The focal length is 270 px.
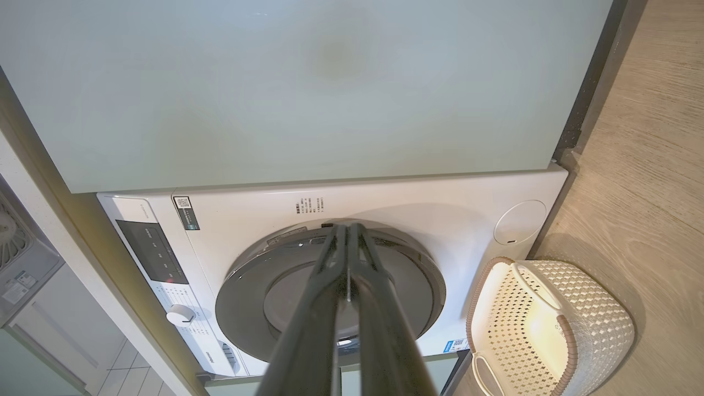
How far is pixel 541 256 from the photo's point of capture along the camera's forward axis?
0.595 meters

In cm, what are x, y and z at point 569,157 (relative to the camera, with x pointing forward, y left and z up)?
(50.2, -41.9, 7.7)

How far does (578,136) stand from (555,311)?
12.69 inches

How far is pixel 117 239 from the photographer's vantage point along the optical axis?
479mm

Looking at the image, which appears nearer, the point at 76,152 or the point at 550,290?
the point at 76,152

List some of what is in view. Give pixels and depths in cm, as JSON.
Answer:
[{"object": "basket", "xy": [599, 325], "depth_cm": 38.3}, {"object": "door", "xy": [248, 291], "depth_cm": 53.3}]

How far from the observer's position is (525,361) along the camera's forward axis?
23.39 inches

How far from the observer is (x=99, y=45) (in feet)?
0.982

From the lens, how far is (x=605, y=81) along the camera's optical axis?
435mm

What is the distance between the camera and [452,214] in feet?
1.656

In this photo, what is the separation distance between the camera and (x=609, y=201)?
0.444 metres

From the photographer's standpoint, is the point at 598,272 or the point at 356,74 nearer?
the point at 356,74

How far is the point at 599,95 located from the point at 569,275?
31.9 centimetres

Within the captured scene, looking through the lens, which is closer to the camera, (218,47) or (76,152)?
(218,47)

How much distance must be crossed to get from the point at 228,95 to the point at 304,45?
117 millimetres

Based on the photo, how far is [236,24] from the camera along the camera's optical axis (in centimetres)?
31.1

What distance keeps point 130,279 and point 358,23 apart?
603mm

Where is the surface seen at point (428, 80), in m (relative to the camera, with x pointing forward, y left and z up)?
(0.372, -0.108, 0.162)
